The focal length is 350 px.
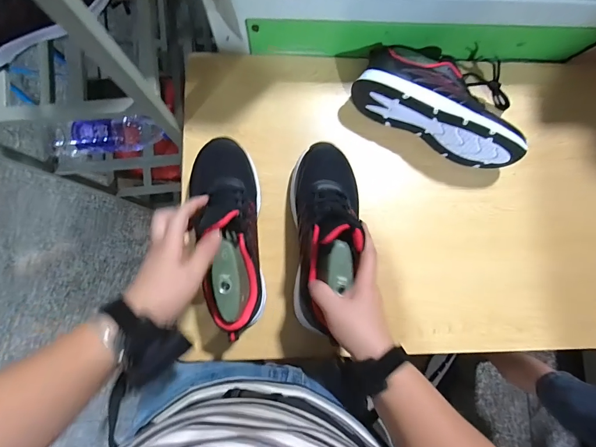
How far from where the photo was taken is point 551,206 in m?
0.562

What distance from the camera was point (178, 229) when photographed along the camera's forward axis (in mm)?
390

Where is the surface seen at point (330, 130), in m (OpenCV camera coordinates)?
(0.052, -0.147, 0.545)

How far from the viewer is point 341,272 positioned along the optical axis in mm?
415

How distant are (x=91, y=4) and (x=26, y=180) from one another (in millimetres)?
1064

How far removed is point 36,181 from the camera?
1247mm

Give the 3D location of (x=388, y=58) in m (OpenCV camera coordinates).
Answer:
(0.134, -0.244, 0.508)

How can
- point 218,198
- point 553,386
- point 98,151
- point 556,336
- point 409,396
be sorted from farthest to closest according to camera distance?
1. point 553,386
2. point 98,151
3. point 556,336
4. point 218,198
5. point 409,396

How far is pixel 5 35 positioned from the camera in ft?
1.381

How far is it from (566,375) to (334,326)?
0.796 meters

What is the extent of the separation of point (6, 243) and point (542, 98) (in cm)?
159.0

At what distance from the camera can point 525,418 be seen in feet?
4.083

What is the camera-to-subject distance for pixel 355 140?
550 millimetres

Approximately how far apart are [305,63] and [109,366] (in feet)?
1.541

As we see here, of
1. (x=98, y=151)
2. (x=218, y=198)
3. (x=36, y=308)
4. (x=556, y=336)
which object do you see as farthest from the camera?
(x=36, y=308)

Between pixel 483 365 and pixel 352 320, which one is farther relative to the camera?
pixel 483 365

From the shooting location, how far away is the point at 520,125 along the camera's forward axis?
56.0cm

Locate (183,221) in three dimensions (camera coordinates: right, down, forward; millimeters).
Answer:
(-128, -2, 394)

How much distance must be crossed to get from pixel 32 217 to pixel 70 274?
0.239m

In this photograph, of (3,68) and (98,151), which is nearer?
(3,68)

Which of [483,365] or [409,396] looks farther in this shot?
[483,365]

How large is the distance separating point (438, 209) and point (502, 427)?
1163 millimetres

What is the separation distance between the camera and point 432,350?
1.740 feet
